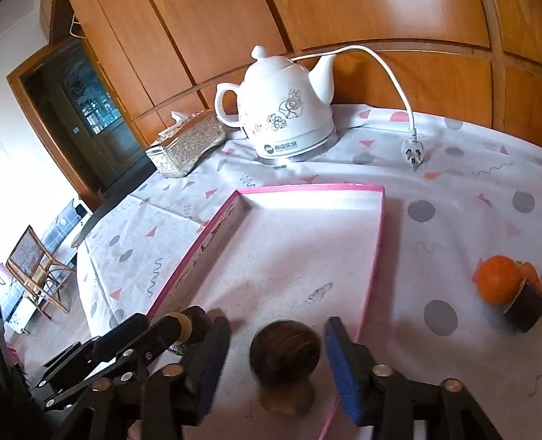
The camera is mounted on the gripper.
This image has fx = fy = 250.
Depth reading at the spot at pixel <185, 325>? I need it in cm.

It's roughly 16.8 centimeters from the lens.

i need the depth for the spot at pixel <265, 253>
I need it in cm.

25.4 centimeters from the camera.

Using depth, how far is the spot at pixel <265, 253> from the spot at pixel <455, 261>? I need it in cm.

They're about 18.5 centimeters apart.

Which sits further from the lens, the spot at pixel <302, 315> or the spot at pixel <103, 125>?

It's the spot at pixel <103, 125>.

